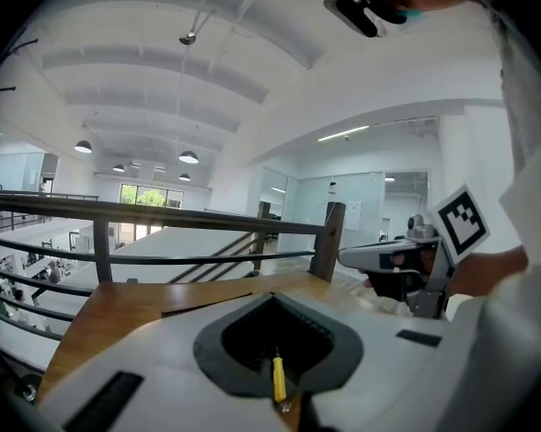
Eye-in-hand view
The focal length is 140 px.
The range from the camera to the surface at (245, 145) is 11.0 ft.
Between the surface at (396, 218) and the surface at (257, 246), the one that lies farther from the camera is the surface at (396, 218).
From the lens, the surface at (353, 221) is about 9.5 ft away.
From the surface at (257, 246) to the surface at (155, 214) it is 6.9 ft.
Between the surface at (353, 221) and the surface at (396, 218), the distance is 7.8 ft.
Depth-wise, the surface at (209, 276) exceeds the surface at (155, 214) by 5.1 ft.
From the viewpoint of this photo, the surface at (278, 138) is 7.1 ft away.
